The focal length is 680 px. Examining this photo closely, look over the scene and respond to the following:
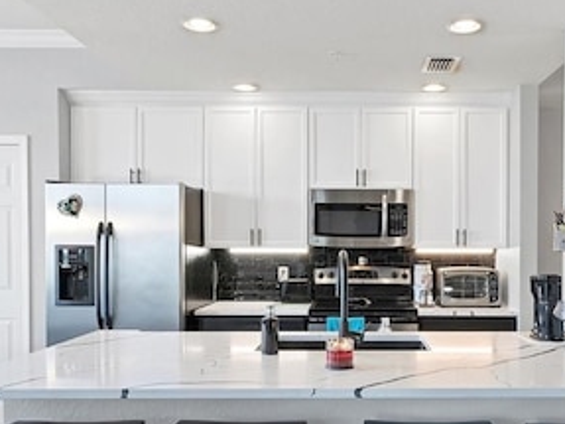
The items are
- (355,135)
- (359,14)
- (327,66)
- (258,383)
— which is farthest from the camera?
(355,135)

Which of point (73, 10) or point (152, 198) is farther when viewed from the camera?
point (152, 198)

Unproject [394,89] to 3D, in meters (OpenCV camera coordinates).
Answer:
(0.77, -0.83, 4.65)

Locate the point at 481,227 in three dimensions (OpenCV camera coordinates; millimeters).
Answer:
(1408, 111, 4685)

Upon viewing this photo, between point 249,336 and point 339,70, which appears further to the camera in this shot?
point 339,70

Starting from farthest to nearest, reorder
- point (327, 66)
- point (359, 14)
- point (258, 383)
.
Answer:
point (327, 66) > point (359, 14) > point (258, 383)

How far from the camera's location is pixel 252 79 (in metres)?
4.47

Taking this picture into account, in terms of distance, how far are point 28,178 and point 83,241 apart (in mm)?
761

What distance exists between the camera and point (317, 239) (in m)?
4.77

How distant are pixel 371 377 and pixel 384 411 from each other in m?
0.21

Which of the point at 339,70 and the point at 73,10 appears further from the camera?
the point at 339,70

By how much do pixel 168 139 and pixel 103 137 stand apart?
448 mm

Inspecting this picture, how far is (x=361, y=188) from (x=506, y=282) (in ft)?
4.09

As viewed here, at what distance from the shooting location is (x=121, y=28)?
3487mm

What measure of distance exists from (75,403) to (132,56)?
2.13m

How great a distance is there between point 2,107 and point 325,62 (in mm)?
2355

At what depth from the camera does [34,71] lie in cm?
494

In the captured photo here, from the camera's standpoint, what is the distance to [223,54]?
3873 millimetres

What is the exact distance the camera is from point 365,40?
3.50m

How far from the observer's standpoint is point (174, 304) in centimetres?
433

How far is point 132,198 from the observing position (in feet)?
14.5

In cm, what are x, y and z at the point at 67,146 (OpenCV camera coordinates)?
(-146, -44, 501)

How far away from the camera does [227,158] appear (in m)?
4.92
